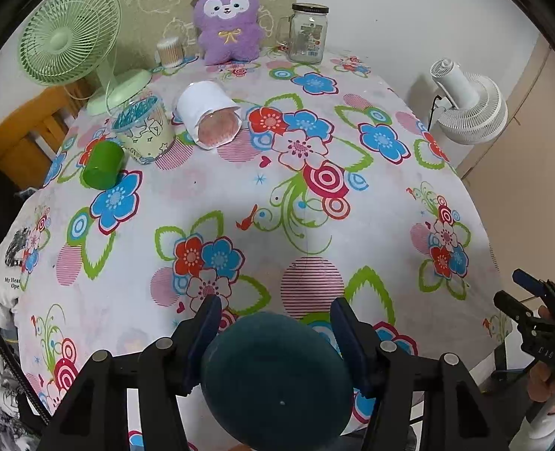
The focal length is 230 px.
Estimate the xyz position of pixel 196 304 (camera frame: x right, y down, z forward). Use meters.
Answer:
(-0.073, 0.070, 0.189)

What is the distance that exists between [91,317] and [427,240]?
38.7 centimetres

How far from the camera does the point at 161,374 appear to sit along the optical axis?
0.187ft

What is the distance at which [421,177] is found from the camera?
268 millimetres

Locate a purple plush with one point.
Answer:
(231,21)

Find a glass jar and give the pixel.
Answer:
(307, 33)

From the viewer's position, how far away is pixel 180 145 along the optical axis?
0.915 ft

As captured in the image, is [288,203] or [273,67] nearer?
[288,203]

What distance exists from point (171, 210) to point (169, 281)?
8.0cm

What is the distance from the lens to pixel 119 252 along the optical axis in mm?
208

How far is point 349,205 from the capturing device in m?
0.24

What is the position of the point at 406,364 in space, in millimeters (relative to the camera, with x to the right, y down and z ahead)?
(47, 49, 61)

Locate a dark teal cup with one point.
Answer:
(275, 379)

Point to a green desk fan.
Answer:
(65,43)

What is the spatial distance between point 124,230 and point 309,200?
0.21 meters

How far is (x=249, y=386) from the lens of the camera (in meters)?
0.07

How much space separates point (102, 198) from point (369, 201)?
1.111 feet

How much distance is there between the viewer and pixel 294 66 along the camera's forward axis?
15.68 inches

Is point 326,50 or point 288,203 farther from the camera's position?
point 326,50

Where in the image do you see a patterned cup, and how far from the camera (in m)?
(145, 129), 0.218 m

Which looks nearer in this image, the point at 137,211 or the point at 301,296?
the point at 301,296

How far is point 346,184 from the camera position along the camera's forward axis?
0.829 feet
